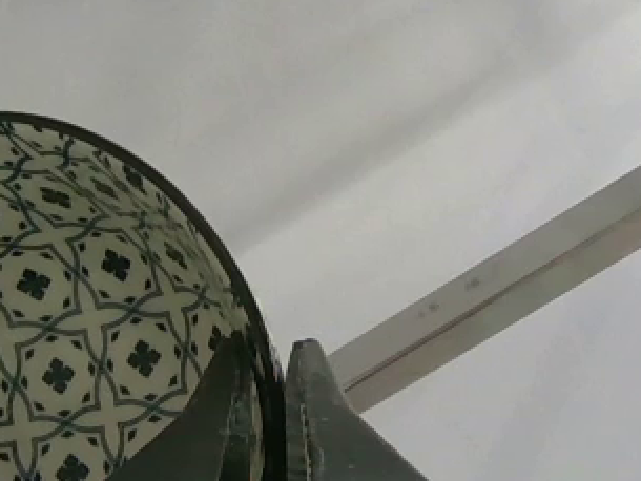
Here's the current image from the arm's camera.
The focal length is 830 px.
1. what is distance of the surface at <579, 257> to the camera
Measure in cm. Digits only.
20.1
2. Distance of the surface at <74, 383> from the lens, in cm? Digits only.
17.0
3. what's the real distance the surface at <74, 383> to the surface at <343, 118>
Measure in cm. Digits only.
17.6
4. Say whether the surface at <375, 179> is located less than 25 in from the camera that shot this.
Yes
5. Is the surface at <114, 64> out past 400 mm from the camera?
No
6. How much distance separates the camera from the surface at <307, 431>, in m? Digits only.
0.096
